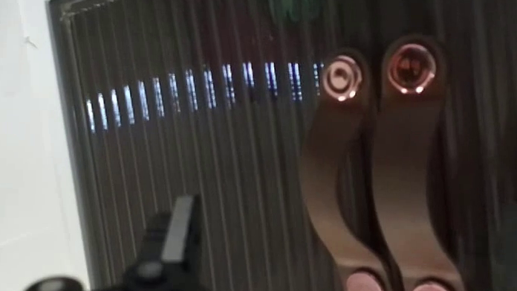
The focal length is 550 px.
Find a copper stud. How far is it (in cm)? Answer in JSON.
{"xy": [342, 72], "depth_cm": 18.5}
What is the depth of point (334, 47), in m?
0.192
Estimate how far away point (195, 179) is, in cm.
25.2
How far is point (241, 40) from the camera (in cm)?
21.9
